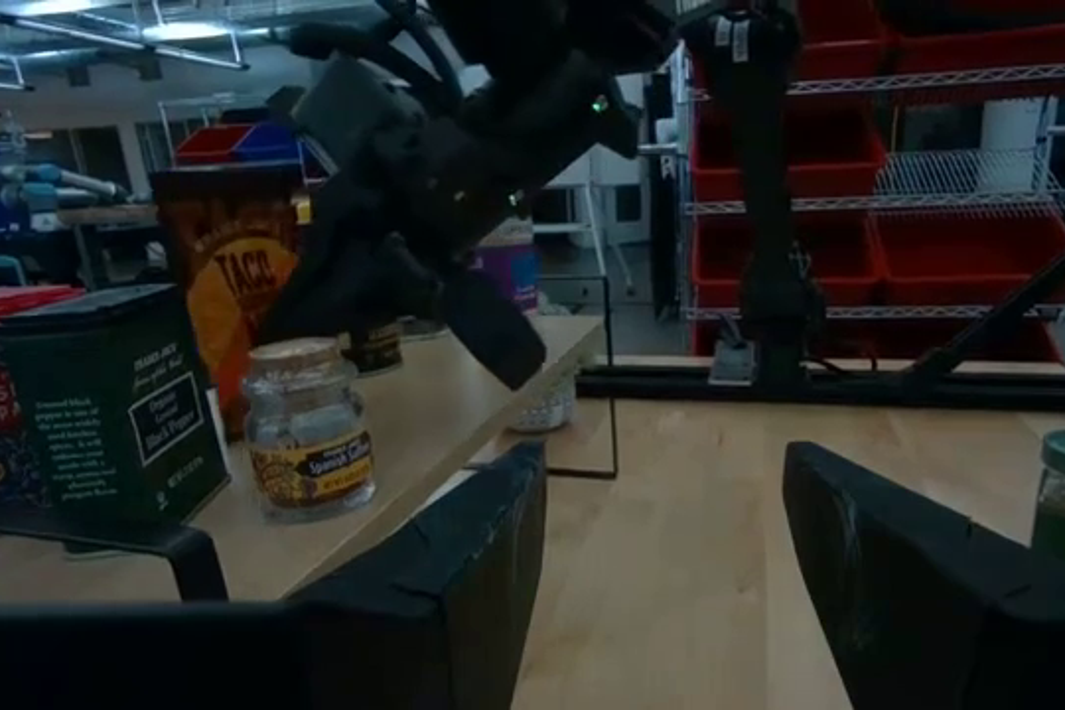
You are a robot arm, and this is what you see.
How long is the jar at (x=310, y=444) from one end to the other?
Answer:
approx. 61 mm
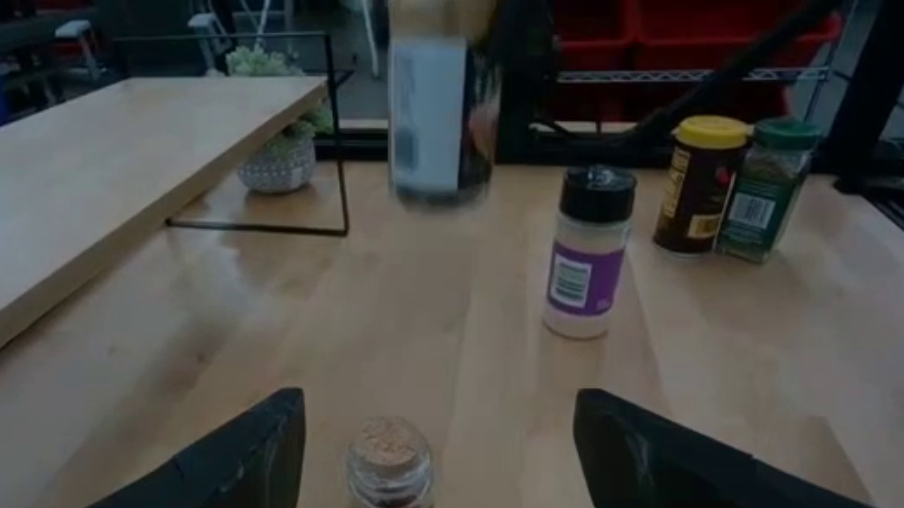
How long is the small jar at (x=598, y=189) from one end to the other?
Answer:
approx. 114 mm
